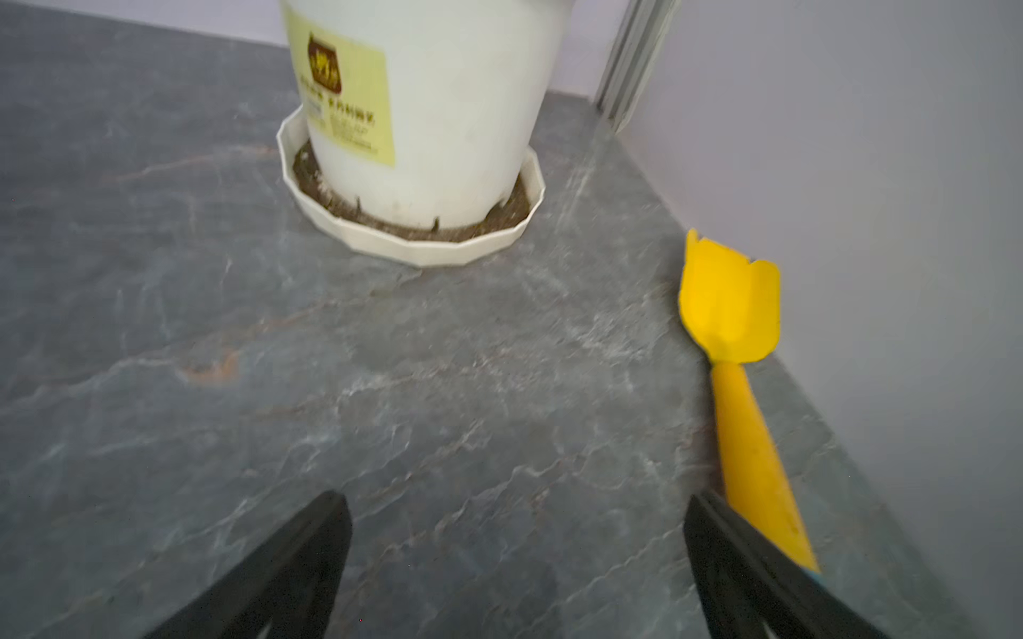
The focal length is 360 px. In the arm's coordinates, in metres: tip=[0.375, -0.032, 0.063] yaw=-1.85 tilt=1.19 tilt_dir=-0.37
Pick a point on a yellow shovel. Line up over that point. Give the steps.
Yellow shovel: pixel (730, 309)
Spot straight below the gripper: (485, 550)
Gap right in the image ≈ 0.154 m
Gap up in the image ≈ 0.133 m
Image right, in the arm's axes = (cos(yaw), sin(yaw)) = (cos(-1.85), sin(-1.85)) = (-0.276, -0.961)
Image up, in the arm's axes = (-sin(yaw), cos(yaw)) = (0.961, -0.276)
Move = gap right * image right + gap up * image up = 0.154 * (-0.276, -0.961) + 0.133 * (0.961, -0.276) = (0.085, -0.185) m
New position = tip + move = (0.375, -0.032) + (0.085, -0.185) = (0.460, -0.217) m
Length of the move = sqrt(0.085^2 + (-0.185)^2) = 0.204 m
Already lined up (within 0.02 m)? 0.204 >= 0.02, so no
